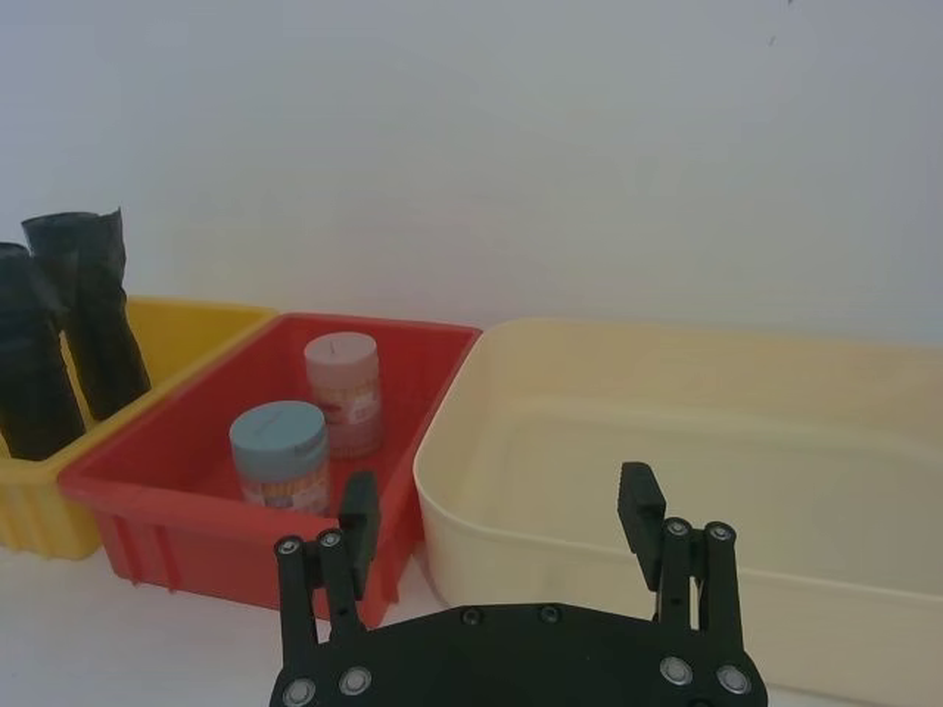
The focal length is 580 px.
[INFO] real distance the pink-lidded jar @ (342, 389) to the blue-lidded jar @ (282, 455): 9.5 centimetres
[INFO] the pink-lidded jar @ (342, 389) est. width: 4.5 centimetres
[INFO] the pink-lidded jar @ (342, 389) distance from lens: 38.6 centimetres
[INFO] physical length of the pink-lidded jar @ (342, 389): 8.9 centimetres
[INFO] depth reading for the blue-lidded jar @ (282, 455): 29.7 centimetres
